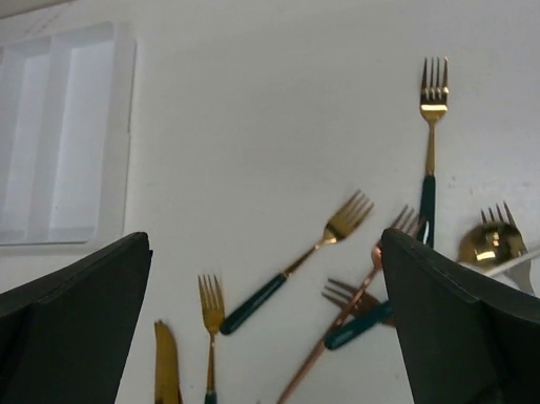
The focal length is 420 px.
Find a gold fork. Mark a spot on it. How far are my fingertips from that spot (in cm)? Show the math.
Where the fingertips would meet: at (264, 239), depth ≈ 14.9 cm
Gold fork: at (355, 209), depth ≈ 38.8 cm
Ahead = object depth - fingertip depth = 38.8 - 14.9 = 23.9 cm
Right of the fingertips ≈ 7.6 cm
Down from the fingertips ≈ 0.3 cm
Total distance = sqrt(ahead^2 + right^2 + down^2) = sqrt(23.9^2 + 7.6^2 + 0.3^2) = 25.1 cm
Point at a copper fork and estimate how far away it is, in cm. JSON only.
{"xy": [409, 224], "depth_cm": 37.0}
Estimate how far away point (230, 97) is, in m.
0.457
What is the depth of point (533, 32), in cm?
37.3
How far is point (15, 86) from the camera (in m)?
0.552
